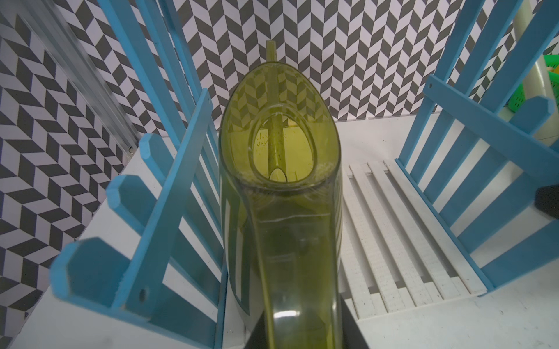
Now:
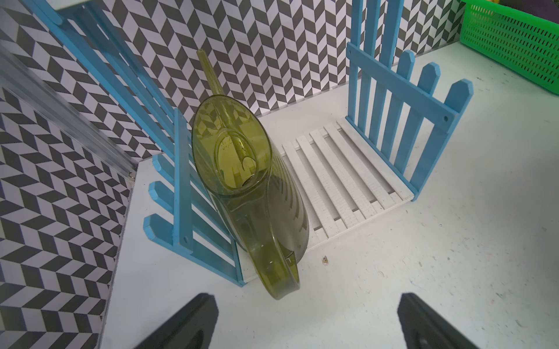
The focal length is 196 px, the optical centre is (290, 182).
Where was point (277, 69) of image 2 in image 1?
[319, 83]
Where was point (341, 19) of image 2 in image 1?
[396, 52]
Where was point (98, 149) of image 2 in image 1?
[104, 113]
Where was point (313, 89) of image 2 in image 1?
[348, 114]
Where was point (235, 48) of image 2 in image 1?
[282, 50]
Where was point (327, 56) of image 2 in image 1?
[372, 85]
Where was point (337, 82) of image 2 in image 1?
[374, 114]
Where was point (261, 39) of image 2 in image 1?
[310, 48]
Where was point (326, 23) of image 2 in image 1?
[380, 52]
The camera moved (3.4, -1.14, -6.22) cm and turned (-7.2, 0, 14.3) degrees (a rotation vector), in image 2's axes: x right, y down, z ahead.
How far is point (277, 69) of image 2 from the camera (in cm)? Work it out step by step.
In image 1: (319, 83)
Lens distortion: small, but non-square pixels can throw off triangulation
Depth by eye ~ 46.3 cm
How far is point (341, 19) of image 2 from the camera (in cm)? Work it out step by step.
In image 1: (396, 52)
Lens distortion: small, but non-square pixels can throw off triangulation
Depth by eye ~ 44.0 cm
